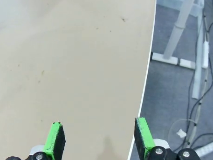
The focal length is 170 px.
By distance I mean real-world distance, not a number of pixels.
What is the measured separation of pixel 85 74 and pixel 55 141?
0.814 feet

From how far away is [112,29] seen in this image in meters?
0.39

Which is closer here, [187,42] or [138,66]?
[138,66]

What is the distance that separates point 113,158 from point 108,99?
11.4cm

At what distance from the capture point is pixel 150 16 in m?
0.39

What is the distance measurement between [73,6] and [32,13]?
5.03 inches

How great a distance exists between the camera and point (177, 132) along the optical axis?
1109mm

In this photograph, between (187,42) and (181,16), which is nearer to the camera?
(181,16)

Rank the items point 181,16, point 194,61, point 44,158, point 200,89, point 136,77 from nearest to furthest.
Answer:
point 44,158
point 136,77
point 181,16
point 200,89
point 194,61

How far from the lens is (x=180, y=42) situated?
1.37m

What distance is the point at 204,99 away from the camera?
1.16m

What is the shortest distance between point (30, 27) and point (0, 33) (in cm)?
11.6

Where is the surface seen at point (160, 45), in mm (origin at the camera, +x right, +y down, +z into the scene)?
(465, -300, 1375)

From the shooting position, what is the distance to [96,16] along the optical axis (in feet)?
1.33

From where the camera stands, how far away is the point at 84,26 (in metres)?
0.40

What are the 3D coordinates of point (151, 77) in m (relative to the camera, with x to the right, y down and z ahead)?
(0.347, -0.023, 1.269)

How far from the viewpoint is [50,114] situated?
328 mm
